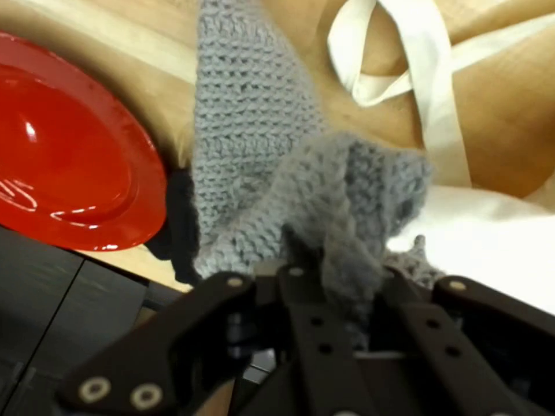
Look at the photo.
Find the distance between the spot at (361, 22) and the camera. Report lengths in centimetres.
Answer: Around 25.7 cm.
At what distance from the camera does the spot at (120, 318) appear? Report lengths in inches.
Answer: It's about 85.6 in away.
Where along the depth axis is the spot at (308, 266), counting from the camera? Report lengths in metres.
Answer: Roughly 0.133 m from the viewpoint.
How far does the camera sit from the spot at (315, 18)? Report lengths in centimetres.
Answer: Estimated at 26.4 cm.
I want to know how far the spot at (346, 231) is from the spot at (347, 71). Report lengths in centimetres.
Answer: It comes to 17.6 cm.
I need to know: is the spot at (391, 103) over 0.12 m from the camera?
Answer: yes
